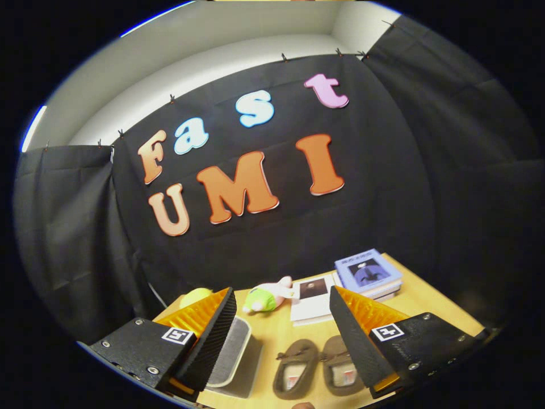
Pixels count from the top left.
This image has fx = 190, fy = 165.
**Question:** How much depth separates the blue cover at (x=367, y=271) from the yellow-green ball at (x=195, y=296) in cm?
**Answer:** 16.7 centimeters

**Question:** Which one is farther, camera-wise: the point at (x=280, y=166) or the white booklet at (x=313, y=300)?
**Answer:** the point at (x=280, y=166)

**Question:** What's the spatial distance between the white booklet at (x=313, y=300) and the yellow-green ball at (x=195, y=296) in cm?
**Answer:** 47.5 centimeters

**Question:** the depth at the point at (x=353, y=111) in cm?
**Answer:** 77.1 centimeters

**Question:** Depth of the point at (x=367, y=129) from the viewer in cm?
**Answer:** 76.2 centimeters

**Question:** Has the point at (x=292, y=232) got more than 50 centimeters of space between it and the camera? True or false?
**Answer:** true

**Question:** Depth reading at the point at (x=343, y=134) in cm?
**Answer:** 79.1 centimeters

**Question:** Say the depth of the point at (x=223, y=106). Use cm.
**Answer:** 85.9 centimeters

